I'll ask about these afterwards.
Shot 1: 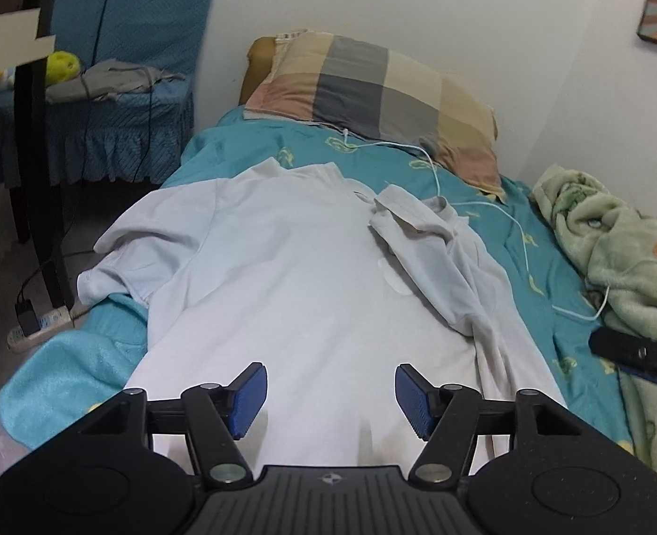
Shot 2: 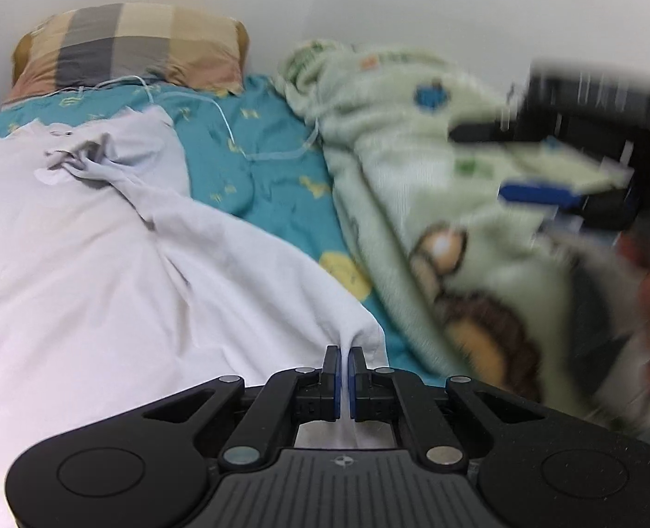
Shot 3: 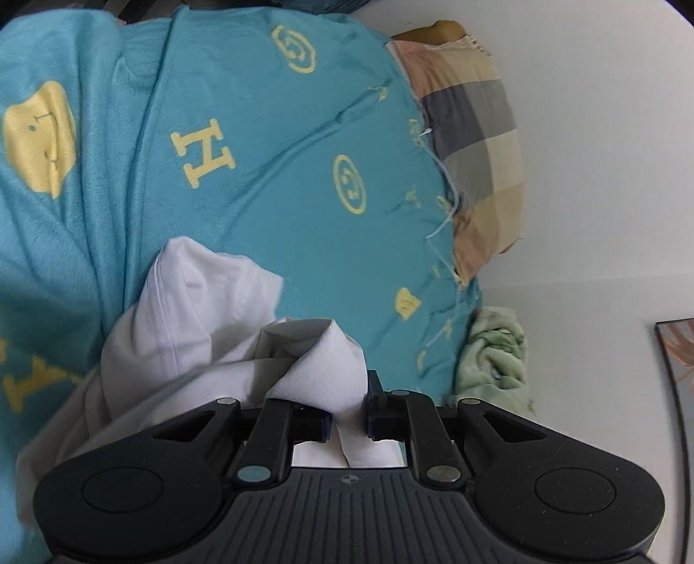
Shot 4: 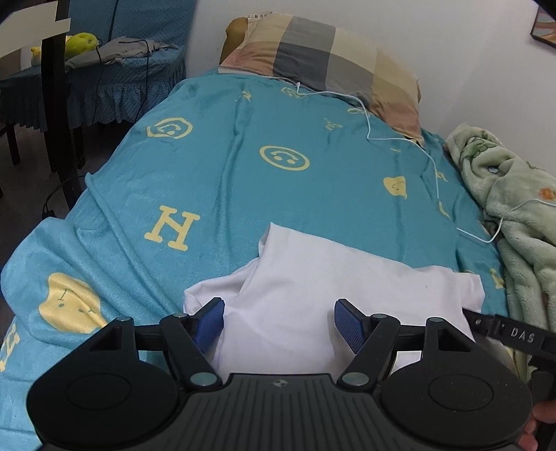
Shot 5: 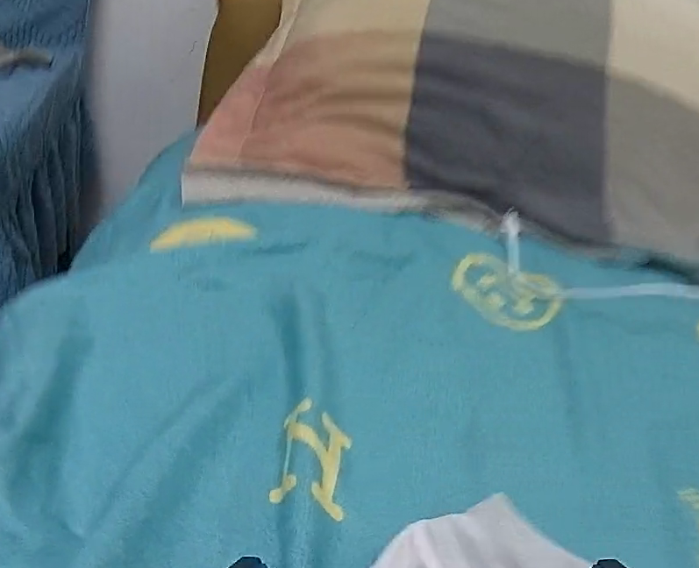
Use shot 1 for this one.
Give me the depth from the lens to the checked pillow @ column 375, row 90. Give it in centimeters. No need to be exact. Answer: 84 centimeters
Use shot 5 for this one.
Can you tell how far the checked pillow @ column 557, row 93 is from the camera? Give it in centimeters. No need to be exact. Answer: 53 centimeters
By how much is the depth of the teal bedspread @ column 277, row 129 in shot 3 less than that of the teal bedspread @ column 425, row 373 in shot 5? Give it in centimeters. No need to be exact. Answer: 6 centimeters
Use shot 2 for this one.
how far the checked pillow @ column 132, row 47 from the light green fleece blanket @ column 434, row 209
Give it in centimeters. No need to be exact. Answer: 96 centimeters
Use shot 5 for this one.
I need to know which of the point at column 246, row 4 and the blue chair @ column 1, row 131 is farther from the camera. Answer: The point at column 246, row 4
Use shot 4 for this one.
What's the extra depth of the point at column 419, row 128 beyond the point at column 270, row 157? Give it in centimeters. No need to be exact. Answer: 43 centimeters
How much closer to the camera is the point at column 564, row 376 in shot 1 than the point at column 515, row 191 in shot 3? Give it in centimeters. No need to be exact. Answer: 55 centimeters
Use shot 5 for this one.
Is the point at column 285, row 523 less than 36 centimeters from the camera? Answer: Yes
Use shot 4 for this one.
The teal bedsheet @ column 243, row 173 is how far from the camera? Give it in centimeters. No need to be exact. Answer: 31 centimeters
